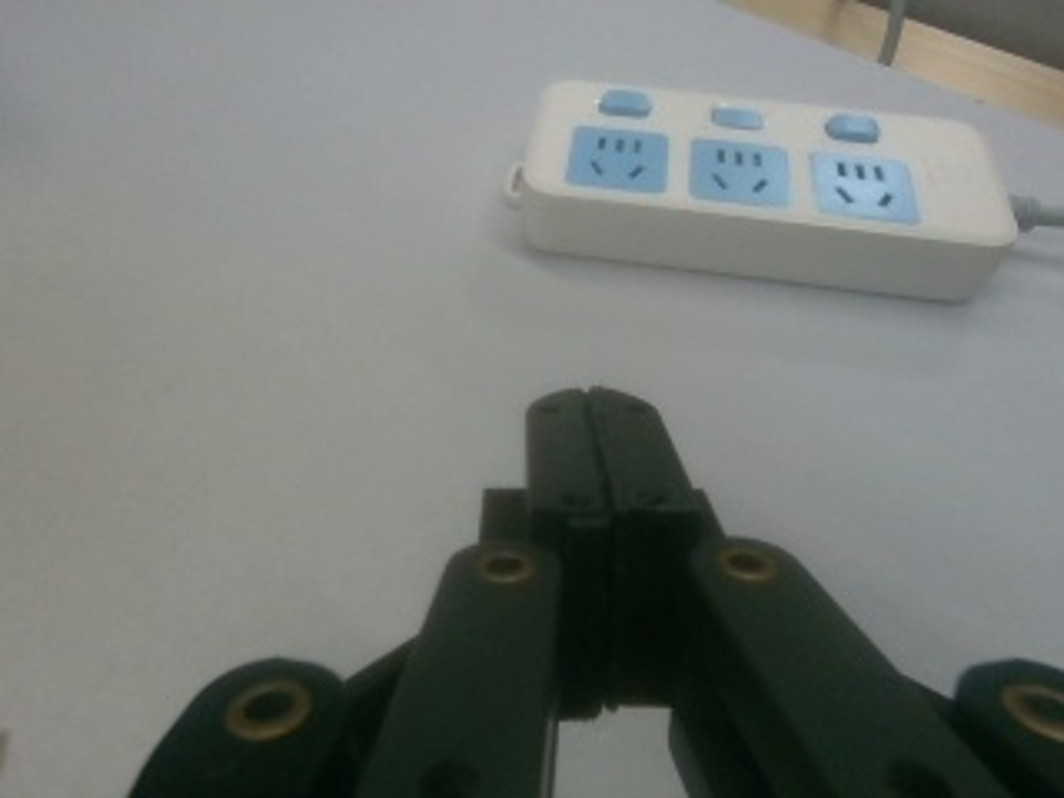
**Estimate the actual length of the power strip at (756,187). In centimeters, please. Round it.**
Somewhere around 16 centimetres.

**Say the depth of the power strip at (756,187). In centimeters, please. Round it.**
It's 24 centimetres away.

